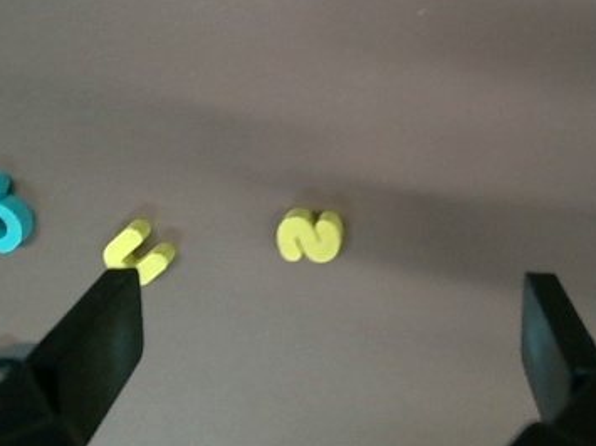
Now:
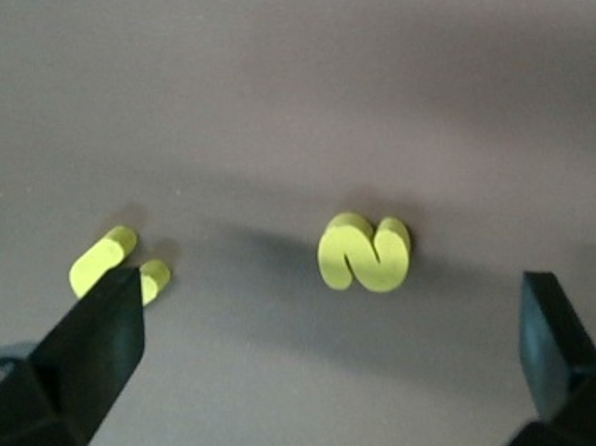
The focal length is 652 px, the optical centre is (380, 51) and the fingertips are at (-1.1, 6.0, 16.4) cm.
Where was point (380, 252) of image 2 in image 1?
[321, 234]
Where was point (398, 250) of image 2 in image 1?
[332, 232]
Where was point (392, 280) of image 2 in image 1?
[329, 254]
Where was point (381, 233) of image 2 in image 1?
[320, 222]
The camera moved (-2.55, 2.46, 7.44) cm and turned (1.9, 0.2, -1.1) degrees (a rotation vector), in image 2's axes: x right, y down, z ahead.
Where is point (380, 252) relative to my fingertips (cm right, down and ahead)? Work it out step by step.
In image 1: (321, 234)
Lens distortion: small
Without the rotation = (321, 234) rotated by (-1.9, -0.2, 1.1) degrees = (314, 256)
Parallax in x = 314 - 380 = -66 px
Pixels from centre = 314 - 380 = -66 px
Depth = (focal length × move right - pixels from centre × move ahead) / parallax = (652 × (-2.55) - (-66) × 7.44) / (-66) = (-1662.6 - (-491.04)) / (-66) = -1171.56 / (-66) = 17.8 cm
Right of the camera = (x - centre x) × depth / focal length = (380 - 380) × 17.8 / 652 = 0.0 cm
Down from the camera = (y - centre y) × depth / focal length = (252 - 51) × 17.8 / 652 = 5.5 cm
From the fingertips = (right, down, depth) - fingertips = (0.0, 5.5, 17.8) - (-1.1, 6.0, 16.4) = (1.1, -0.5, 1.4) cm
Is that point where the fingertips would close? maybe
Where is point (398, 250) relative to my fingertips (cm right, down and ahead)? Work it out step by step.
In image 1: (332, 232)
Lens distortion: small
Without the rotation = (332, 232) rotated by (-1.9, -0.2, 1.1) degrees = (326, 255)
Parallax in x = 326 - 398 = -72 px
Pixels from centre = 326 - 380 = -54 px
Depth = (focal length × move right - pixels from centre × move ahead) / parallax = (652 × (-2.55) - (-54) × 7.44) / (-72) = (-1662.6 - (-401.76)) / (-72) = -1260.84 / (-72) = 17.5 cm
Right of the camera = (x - centre x) × depth / focal length = (398 - 380) × 17.5 / 652 = 0.5 cm
Down from the camera = (y - centre y) × depth / focal length = (250 - 51) × 17.5 / 652 = 5.3 cm
From the fingertips = (right, down, depth) - fingertips = (0.5, 5.3, 17.5) - (-1.1, 6.0, 16.4) = (1.6, -0.7, 1.1) cm
Is that point where the fingertips would close? maybe
